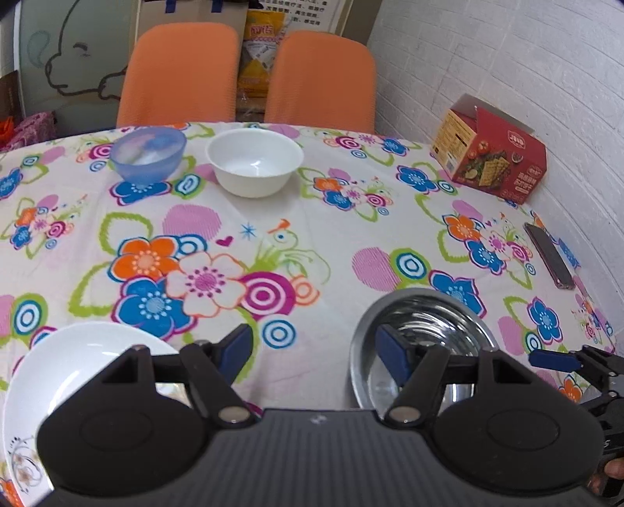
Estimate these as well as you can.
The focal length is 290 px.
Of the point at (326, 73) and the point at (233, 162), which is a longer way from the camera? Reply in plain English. I think the point at (326, 73).
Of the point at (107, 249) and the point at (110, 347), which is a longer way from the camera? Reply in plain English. I think the point at (107, 249).
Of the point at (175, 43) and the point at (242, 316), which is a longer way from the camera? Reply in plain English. I think the point at (175, 43).
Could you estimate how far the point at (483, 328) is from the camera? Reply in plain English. Around 22.8 cm.
